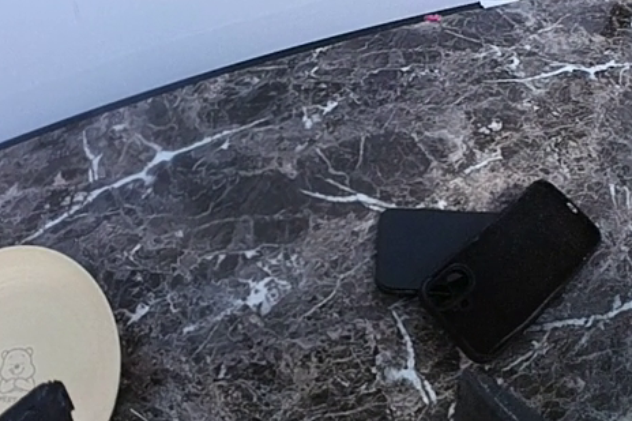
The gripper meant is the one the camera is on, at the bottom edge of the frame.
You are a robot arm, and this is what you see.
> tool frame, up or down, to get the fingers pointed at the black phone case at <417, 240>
down
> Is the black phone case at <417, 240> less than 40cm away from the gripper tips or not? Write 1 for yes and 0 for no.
1
